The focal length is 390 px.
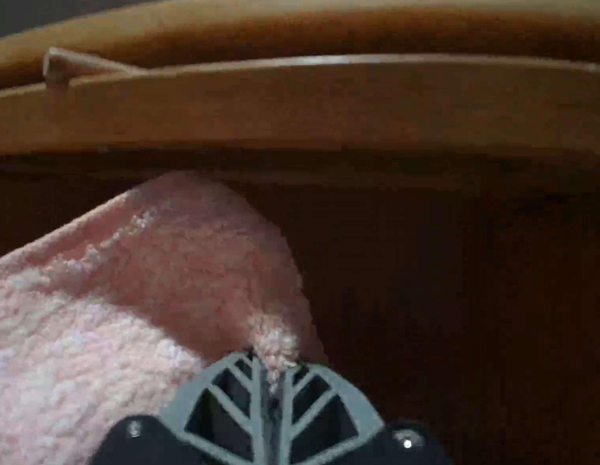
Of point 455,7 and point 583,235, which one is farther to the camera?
point 583,235

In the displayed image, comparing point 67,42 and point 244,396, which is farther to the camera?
point 67,42

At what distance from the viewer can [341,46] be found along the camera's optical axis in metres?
0.117

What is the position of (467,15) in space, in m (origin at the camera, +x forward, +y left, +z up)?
(0.106, -0.048, 0.062)

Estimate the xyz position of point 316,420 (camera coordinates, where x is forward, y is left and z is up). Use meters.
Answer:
(0.086, -0.004, -0.043)

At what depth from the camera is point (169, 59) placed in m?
0.130

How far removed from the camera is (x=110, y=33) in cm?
13.5

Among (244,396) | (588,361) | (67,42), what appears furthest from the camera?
(588,361)

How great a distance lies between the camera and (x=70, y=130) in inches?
4.25

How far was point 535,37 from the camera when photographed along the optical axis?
0.337 feet

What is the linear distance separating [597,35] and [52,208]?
35.6cm

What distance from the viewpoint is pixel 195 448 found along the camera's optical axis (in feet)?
0.233

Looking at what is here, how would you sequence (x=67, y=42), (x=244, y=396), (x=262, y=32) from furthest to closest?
1. (x=67, y=42)
2. (x=262, y=32)
3. (x=244, y=396)

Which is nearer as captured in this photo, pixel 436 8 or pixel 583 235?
pixel 436 8

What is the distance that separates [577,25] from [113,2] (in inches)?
49.86

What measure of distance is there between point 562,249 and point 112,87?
231 mm

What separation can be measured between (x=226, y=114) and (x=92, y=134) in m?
0.044

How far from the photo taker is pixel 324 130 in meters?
0.090

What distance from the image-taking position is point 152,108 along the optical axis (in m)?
0.099

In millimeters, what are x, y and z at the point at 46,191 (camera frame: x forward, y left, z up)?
(293, 207, 35)

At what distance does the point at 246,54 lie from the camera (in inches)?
4.84

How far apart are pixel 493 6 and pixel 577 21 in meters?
0.025

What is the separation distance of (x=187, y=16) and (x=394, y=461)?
14.3 cm
